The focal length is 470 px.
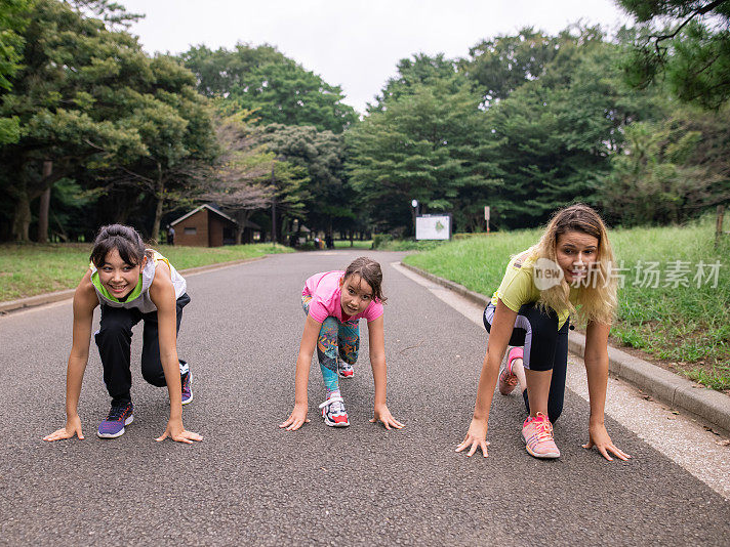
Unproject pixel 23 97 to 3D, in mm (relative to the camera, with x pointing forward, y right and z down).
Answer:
(12912, -9554, -4913)

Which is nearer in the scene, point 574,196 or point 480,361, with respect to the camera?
point 480,361

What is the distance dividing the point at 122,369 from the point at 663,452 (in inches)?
110

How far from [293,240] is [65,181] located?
20942 mm

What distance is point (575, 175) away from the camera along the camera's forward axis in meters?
29.4

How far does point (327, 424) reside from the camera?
8.70 ft

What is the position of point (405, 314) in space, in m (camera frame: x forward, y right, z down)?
(6.39, 0.54, 0.56)

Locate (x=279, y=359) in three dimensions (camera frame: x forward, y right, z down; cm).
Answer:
(408, -74, 74)

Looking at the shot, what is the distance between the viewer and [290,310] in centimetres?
668

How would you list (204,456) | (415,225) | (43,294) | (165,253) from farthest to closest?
(415,225) > (165,253) > (43,294) > (204,456)

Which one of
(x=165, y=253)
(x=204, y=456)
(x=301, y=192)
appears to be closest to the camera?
(x=204, y=456)

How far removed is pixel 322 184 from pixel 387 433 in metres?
37.9

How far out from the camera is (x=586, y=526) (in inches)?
69.9

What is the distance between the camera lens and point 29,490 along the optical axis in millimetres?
1909

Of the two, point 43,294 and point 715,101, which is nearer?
point 715,101

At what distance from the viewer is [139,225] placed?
1412 inches

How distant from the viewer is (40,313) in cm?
636

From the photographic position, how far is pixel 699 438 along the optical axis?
256cm

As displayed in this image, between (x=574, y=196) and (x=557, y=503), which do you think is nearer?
(x=557, y=503)

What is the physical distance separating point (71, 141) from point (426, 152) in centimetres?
2151

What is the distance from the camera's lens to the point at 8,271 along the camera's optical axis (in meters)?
9.12

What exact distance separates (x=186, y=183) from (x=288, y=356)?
67.6ft

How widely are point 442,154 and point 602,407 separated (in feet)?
96.5
